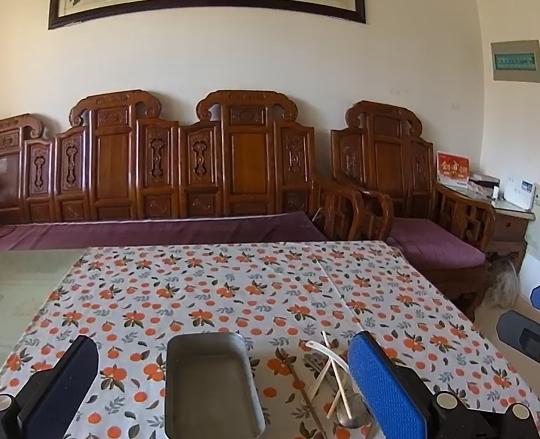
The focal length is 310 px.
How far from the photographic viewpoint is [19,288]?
595 mm

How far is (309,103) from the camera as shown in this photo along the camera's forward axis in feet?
5.302

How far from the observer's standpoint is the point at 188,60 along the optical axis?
144.4 cm

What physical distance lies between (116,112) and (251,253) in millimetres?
1118

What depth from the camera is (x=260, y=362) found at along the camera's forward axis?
19.07 inches

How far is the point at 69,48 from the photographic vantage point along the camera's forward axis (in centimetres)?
127.4

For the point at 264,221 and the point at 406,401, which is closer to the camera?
the point at 406,401

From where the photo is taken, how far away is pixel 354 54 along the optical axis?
1.570 metres

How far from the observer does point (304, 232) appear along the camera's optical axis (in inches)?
53.56

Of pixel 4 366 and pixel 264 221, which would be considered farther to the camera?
pixel 264 221

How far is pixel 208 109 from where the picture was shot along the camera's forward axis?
150.4cm

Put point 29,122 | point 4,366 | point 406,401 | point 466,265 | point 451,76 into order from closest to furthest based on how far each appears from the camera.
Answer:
point 406,401
point 4,366
point 466,265
point 29,122
point 451,76

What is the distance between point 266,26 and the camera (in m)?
1.455

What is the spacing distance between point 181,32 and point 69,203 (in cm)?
110.2

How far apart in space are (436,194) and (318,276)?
4.345 ft

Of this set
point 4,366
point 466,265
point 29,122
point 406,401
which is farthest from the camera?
point 29,122

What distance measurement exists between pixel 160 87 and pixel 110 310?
4.202 ft

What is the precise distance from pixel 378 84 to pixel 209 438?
1855mm

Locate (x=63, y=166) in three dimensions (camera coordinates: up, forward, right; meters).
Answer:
(0.315, 1.388, -1.093)

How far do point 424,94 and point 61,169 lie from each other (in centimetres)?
219.4

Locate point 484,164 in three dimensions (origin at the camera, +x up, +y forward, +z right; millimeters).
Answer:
(441, 1881, 1609)

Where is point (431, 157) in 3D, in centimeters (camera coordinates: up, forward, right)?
(40.6, 174.0, 102.8)

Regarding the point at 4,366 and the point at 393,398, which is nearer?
the point at 393,398
